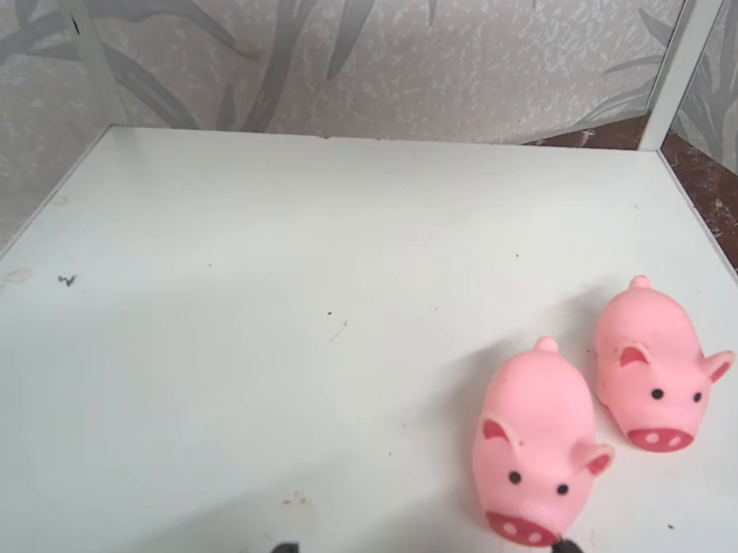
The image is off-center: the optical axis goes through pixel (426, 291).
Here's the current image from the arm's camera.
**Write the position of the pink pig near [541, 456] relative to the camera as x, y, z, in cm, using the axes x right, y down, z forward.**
[2.8, 3.7, 11.7]

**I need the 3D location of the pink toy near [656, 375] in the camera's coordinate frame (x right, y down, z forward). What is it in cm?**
[6.5, 2.2, 13.6]

